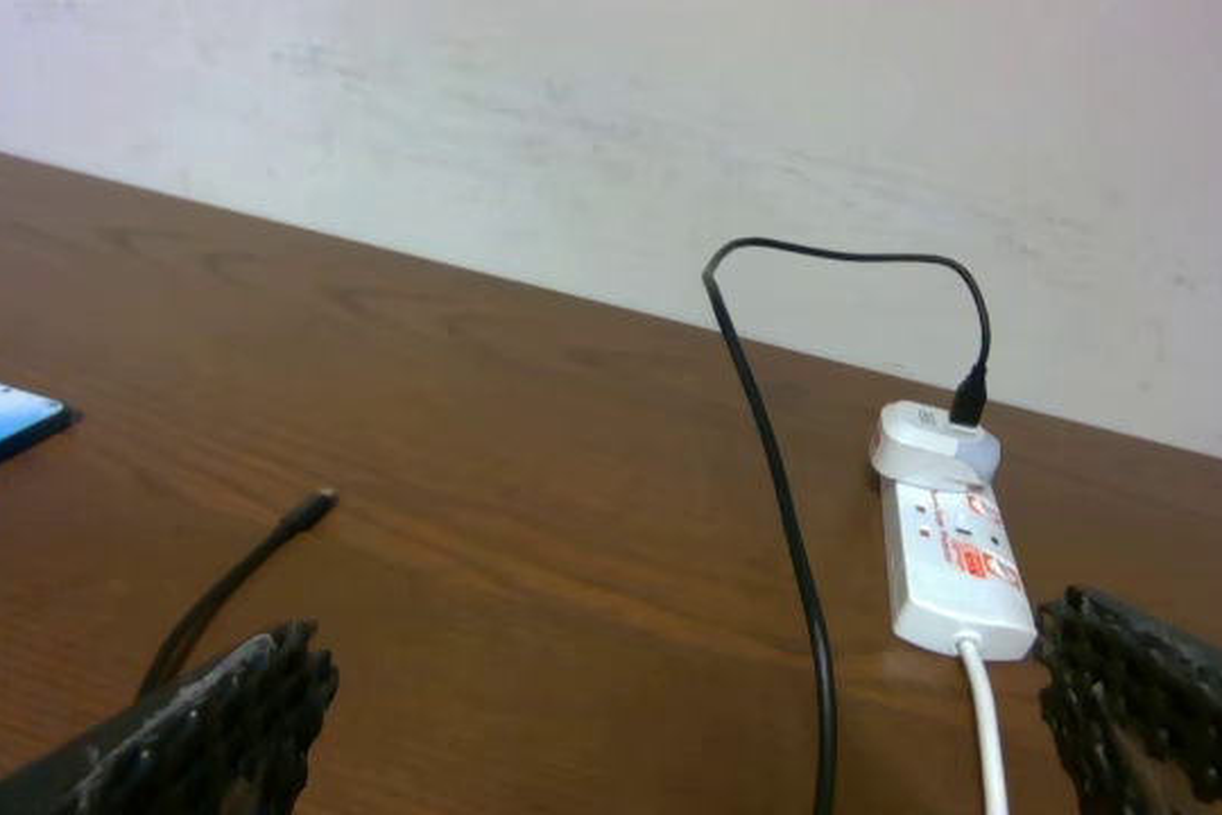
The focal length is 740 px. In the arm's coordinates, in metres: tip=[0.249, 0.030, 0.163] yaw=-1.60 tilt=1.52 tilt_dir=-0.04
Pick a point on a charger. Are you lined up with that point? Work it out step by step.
Charger: pixel (786, 512)
Where the gripper would land if lowered straight down: below the image
Gap right in the image ≈ 0.101 m
Gap up in the image ≈ 0.274 m
Image right, in the arm's axes = (cos(yaw), sin(yaw)) = (cos(-1.60), sin(-1.60)) = (-0.029, -1.000)
Image up, in the arm's axes = (-sin(yaw), cos(yaw)) = (1.000, -0.029)
Move = gap right × image right + gap up × image up = 0.101 × (-0.029, -1.000) + 0.274 × (1.000, -0.029) = (0.271, -0.109) m
Target = tip + move = (0.249, 0.030) + (0.271, -0.109) = (0.520, -0.079) m
Distance to move = √(0.271² + (-0.109)²) = 0.292 m
Lined up (within 0.02 m)? 0.292 ≥ 0.02, so no
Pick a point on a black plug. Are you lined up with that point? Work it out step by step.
Black plug: pixel (971, 408)
Where the gripper would land if lowered straight down: below the image
Gap right in the image ≈ 0.204 m
Gap up in the image ≈ 0.317 m
Image right, in the arm's axes = (cos(yaw), sin(yaw)) = (cos(-1.60), sin(-1.60)) = (-0.029, -1.000)
Image up, in the arm's axes = (-sin(yaw), cos(yaw)) = (1.000, -0.029)
Move = gap right × image right + gap up × image up = 0.204 × (-0.029, -1.000) + 0.317 × (1.000, -0.029) = (0.311, -0.213) m
Target = tip + move = (0.249, 0.030) + (0.311, -0.213) = (0.560, -0.183) m
Distance to move = √(0.311² + (-0.213)²) = 0.377 m
Lined up (within 0.02 m)? 0.377 ≥ 0.02, so no
